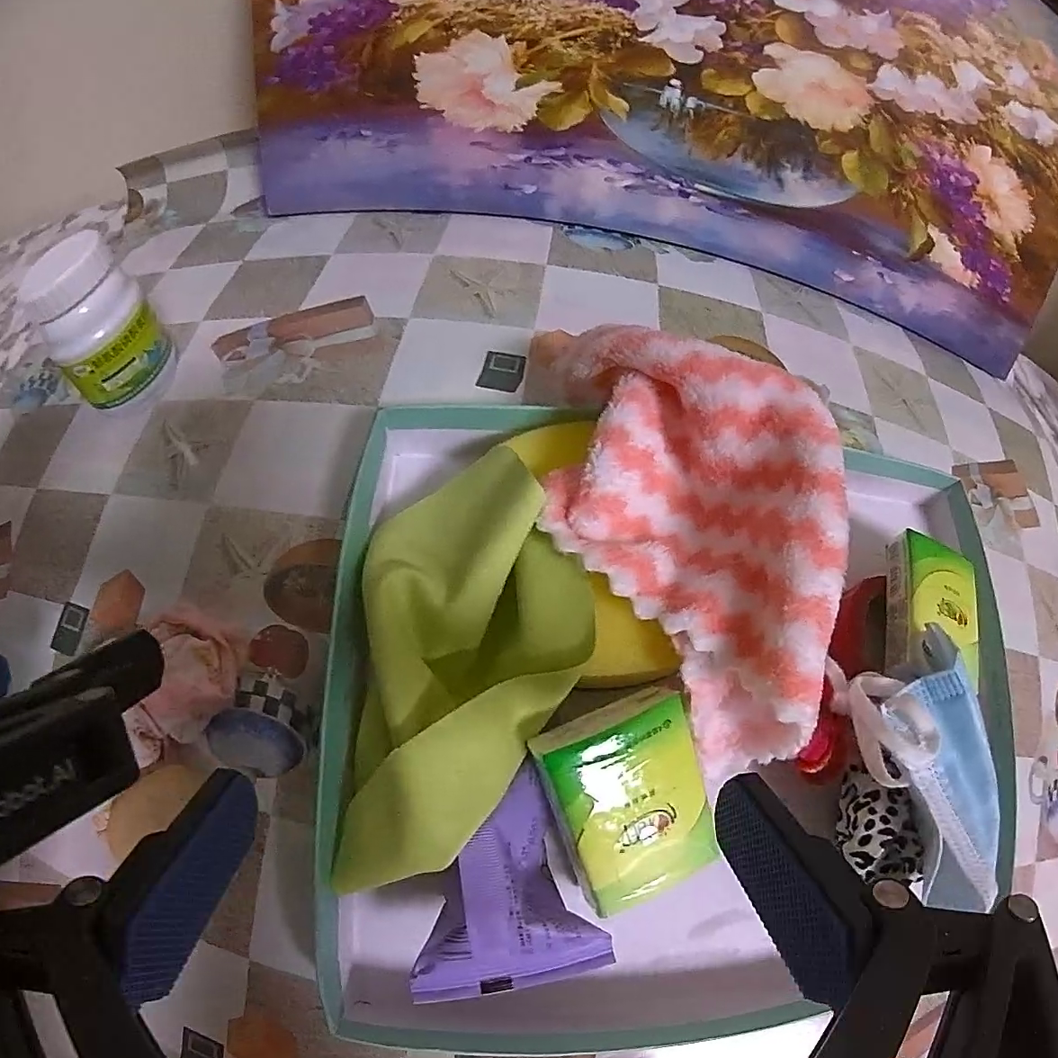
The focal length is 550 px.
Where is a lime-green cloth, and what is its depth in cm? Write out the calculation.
Pixel: (479, 621)
Opposite edges: (370, 664), (574, 685)
Apparent size = sqrt((574 - 370)^2 + (685 - 664)^2) = 205 px
Actual size ≈ 6.3 cm
Depth = focal length * actual size / apparent size = 550 * 6.3 / 205 = 16.9 cm
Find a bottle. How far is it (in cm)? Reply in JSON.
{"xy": [109, 345], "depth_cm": 19.9}
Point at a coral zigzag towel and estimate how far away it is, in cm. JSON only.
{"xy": [708, 495], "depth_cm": 16.9}
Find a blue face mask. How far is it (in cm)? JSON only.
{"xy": [928, 722], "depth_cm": 13.1}
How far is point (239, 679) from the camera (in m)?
0.203
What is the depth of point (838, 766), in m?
0.158
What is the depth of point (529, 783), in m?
0.162
